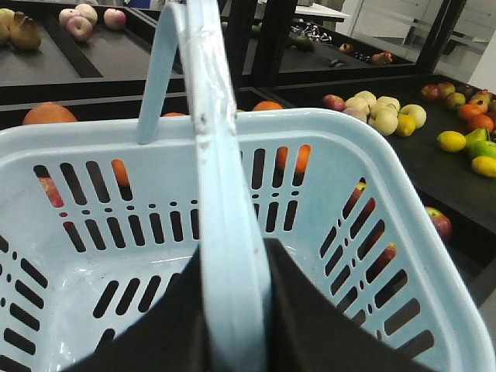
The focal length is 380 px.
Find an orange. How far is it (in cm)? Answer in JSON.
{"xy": [47, 112], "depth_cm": 69.4}
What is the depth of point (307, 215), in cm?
33.0
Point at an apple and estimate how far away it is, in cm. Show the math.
Location: (114, 17)
Edge pixels: (104, 19), (125, 19)
Size in pixels = 125 − 104 = 21 px
Actual size ≈ 8.0 cm
Distance = focal length × actual size ÷ size in pixels = 380 × 8.0 ÷ 21 = 144.8 cm
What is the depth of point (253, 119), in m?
0.262
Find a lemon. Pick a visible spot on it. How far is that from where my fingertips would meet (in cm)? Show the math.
Where the fingertips would meet: pixel (237, 268), depth ≈ 12.0 cm
Lemon: pixel (452, 141), depth ≈ 111.3 cm
Forward = object depth − fingertip depth = 111.3 − 12.0 = 99.3 cm
Right of the fingertips ≈ 62.0 cm
Down from the fingertips ≈ -12.1 cm
Distance = √(forward² + right² + down²) = √(99.3² + 62.0² + (-12.1)²) = 117.7 cm
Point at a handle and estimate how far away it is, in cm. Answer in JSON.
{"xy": [235, 265], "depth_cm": 8.6}
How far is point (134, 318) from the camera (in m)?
0.319
